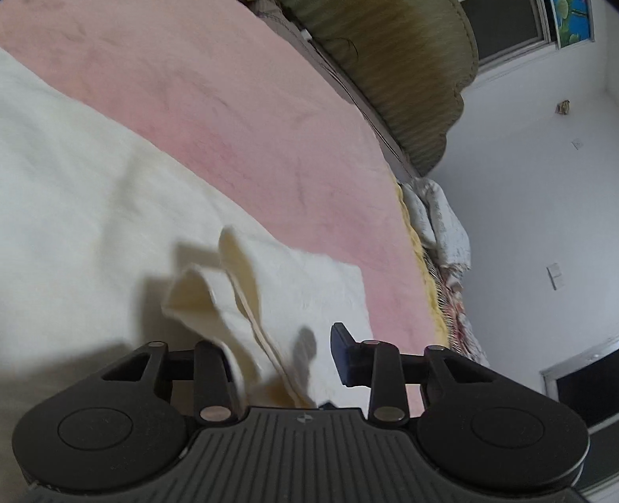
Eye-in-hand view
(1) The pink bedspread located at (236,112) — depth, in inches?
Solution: About 9.7 in
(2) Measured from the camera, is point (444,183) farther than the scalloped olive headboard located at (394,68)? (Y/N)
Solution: Y
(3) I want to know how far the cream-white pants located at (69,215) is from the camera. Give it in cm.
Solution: About 9.6 cm
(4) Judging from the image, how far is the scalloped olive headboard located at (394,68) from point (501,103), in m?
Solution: About 0.941 m
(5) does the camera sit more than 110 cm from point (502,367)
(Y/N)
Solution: Y
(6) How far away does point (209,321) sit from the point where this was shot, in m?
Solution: About 0.104 m
